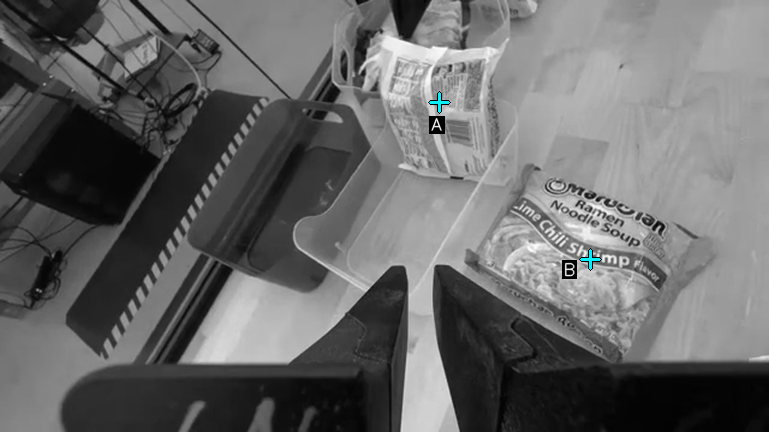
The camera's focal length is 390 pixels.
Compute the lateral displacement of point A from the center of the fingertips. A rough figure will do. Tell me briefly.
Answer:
Probably 3 cm to the right.
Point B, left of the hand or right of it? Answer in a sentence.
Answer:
That's right.
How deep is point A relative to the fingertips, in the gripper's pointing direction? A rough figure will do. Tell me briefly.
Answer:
Roughly 24 cm ahead of the tips.
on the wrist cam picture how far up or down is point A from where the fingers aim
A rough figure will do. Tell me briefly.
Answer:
4 cm up in the tool frame.
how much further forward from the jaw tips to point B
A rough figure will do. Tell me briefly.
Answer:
About 16 cm, forward only.
